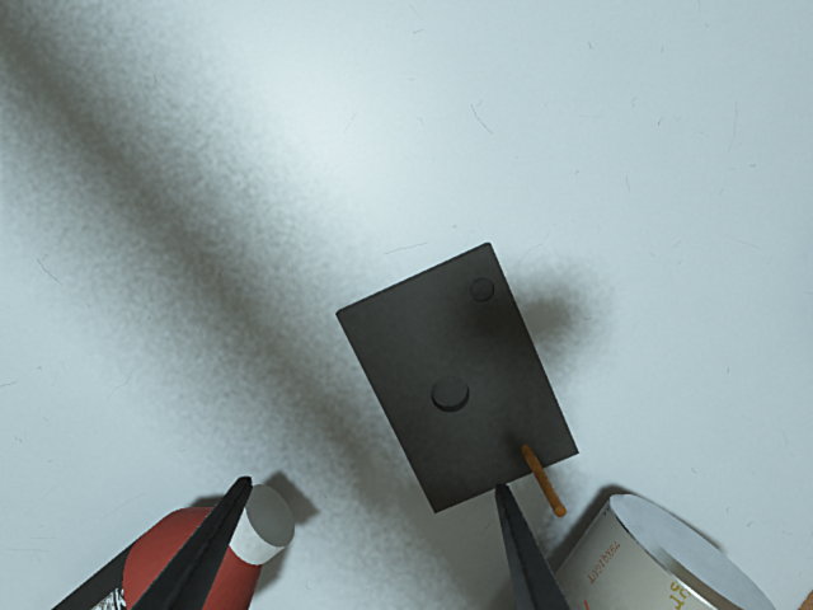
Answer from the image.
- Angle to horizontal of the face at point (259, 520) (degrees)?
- roughly 90°
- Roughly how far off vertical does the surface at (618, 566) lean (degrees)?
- roughly 18°
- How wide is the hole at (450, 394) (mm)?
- roughly 18 mm
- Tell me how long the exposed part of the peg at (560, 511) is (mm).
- roughly 48 mm
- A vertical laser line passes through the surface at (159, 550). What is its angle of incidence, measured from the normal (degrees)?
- roughly 63°
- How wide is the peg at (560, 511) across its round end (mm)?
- roughly 5 mm
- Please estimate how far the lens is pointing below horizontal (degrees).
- roughly 80°
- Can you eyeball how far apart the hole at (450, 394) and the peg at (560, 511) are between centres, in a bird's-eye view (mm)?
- roughly 47 mm
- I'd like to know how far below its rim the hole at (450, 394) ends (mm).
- roughly 7 mm
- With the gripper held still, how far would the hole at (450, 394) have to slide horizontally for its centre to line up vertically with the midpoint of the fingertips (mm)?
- roughly 32 mm
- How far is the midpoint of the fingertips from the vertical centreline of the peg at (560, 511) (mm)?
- roughly 74 mm
